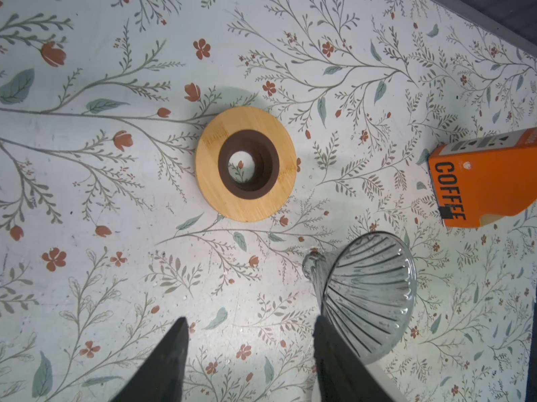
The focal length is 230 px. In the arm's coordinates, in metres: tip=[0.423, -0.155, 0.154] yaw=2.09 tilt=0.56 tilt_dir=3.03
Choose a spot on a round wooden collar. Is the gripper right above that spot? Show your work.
Round wooden collar: pixel (244, 129)
Where the gripper would land: (198, 254)
Gap right in the image ≈ 0.037 m
Gap up in the image ≈ 0.110 m
Image right, in the arm's axes = (cos(yaw), sin(yaw)) = (cos(2.09), sin(2.09)) = (-0.496, 0.868)
Image up, in the arm's axes = (-sin(yaw), cos(yaw)) = (-0.868, -0.496)
Move = gap right · image right + gap up · image up = 0.037 · (-0.496, 0.868) + 0.110 · (-0.868, -0.496) = (-0.114, -0.022) m
New position = tip + move = (0.423, -0.155) + (-0.114, -0.022) = (0.309, -0.177) m
Distance to move = √((-0.114)² + (-0.022)²) = 0.116 m
Lined up (within 0.02 m)? 0.116 ≥ 0.02, so no
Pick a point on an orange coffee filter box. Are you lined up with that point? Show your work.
Orange coffee filter box: pixel (492, 173)
Where the gripper would land: (198, 254)
Gap right in the image ≈ 0.343 m
Gap up in the image ≈ 0.079 m
Image right, in the arm's axes = (cos(yaw), sin(yaw)) = (cos(2.09), sin(2.09)) = (-0.496, 0.868)
Image up, in the arm's axes = (-sin(yaw), cos(yaw)) = (-0.868, -0.496)
Move = gap right · image right + gap up · image up = 0.343 · (-0.496, 0.868) + 0.079 · (-0.868, -0.496) = (-0.239, 0.259) m
New position = tip + move = (0.423, -0.155) + (-0.239, 0.259) = (0.184, 0.104) m
Distance to move = √((-0.239)² + 0.259²) = 0.352 m
Lined up (within 0.02 m)? 0.352 ≥ 0.02, so no
